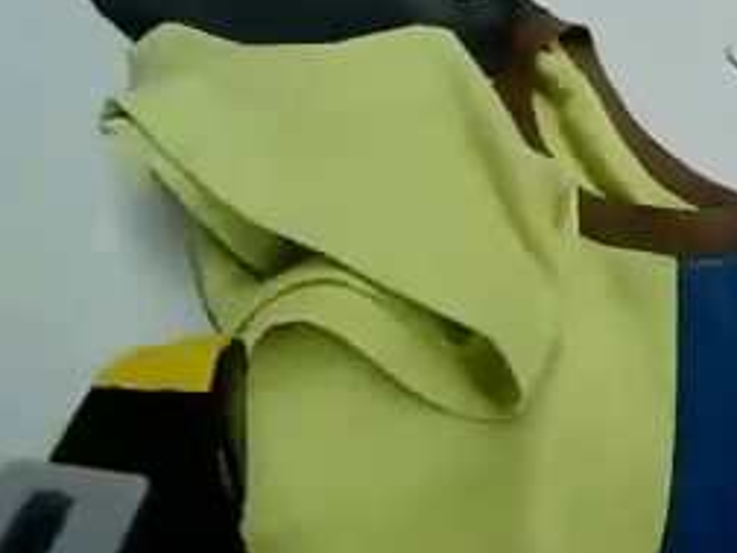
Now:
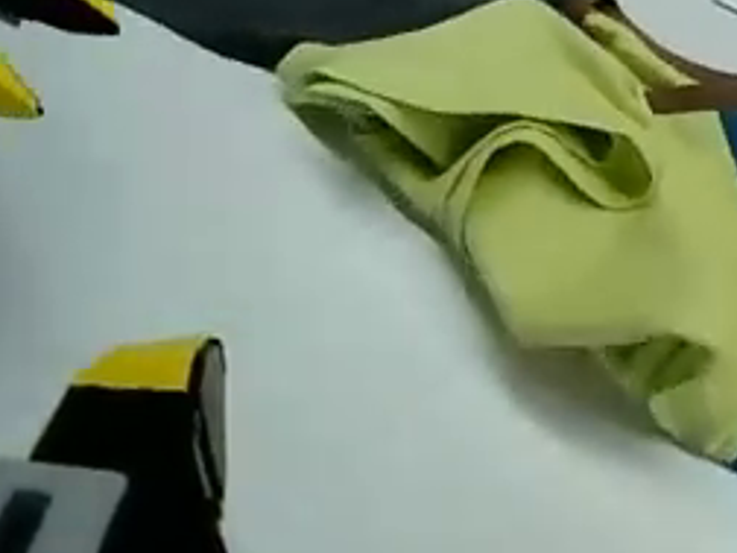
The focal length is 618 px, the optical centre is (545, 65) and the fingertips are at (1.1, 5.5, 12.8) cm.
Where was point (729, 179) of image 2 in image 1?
[659, 381]
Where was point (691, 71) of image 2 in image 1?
[664, 174]
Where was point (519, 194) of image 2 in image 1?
[319, 372]
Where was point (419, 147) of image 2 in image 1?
[224, 241]
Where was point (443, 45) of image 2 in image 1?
[292, 89]
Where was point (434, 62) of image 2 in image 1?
[269, 118]
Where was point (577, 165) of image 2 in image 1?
[416, 350]
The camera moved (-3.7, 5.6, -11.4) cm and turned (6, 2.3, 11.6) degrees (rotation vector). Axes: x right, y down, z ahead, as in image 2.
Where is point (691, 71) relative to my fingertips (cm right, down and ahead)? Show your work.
Same point in image 1: (664, 174)
Lens distortion: small
With the camera's turn undone = (664, 174) rotated by (-6, -2.3, -11.6) degrees = (667, 216)
Parallax in y = 216 - 71 = 145 px
Pixels from centre = 216 - 65 = 151 px
Depth = (focal length * move down - pixels from centre * move ahead) / parallax = (618 * 5.6 - 151 * (-11.4)) / 145 = (3460.8 - (-1721.4)) / 145 = 5182.2 / 145 = 35.7 cm
Right of the camera ~ 8.6 cm
Down from the camera ~ 0.4 cm
From the fingertips = (right, down, depth) - fingertips = (8.6, 0.4, 35.7) - (1.1, 5.5, 12.8) = (7.5, -5.1, 22.9) cm
Is that point where the fingertips would close? no
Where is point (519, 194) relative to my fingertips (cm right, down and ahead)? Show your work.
Same point in image 1: (319, 372)
Lens distortion: too large to triangulate
Estimated depth ~ 25.1 cm
Right of the camera = (x - centre x) * depth / focal length = (519 - 545) * 25.1 / 618 = -1.1 cm
Down from the camera = (y - centre y) * depth / focal length = (194 - 65) * 25.1 / 618 = 5.2 cm
From the fingertips = (right, down, depth) - fingertips = (-1.1, 5.2, 25.1) - (1.1, 5.5, 12.8) = (-2.2, -0.3, 12.3) cm
Is that point where the fingertips would close? no
